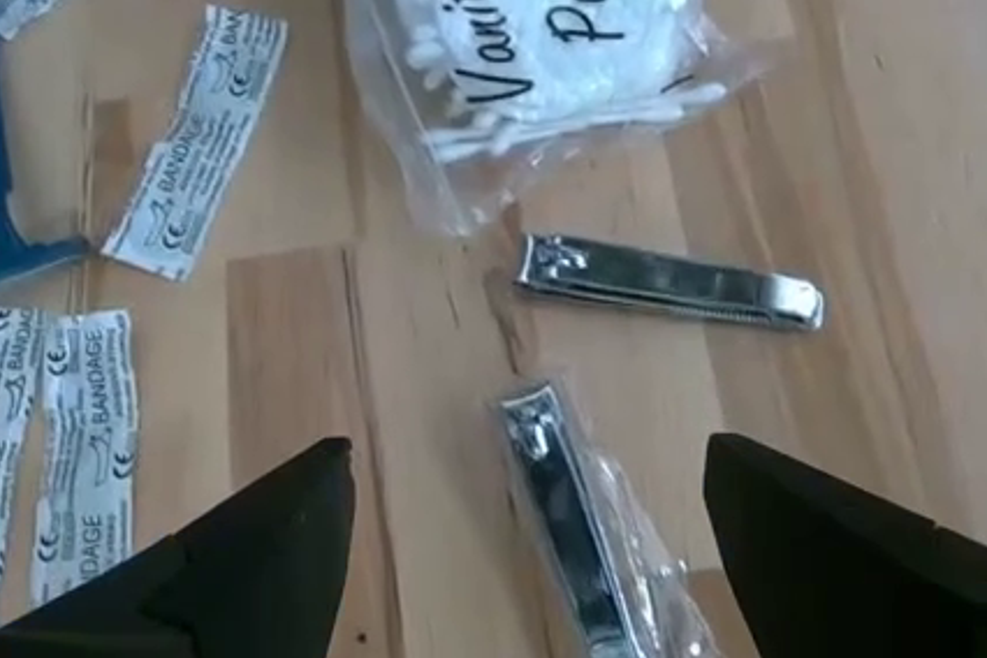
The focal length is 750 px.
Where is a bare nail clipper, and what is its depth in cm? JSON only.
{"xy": [670, 283], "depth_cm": 19.6}
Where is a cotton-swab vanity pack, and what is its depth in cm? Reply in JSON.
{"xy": [527, 33], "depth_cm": 19.3}
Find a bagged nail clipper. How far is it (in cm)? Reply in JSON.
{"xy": [594, 554], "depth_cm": 17.9}
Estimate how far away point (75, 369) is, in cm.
21.6
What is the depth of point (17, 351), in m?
0.22
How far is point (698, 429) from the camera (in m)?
0.19
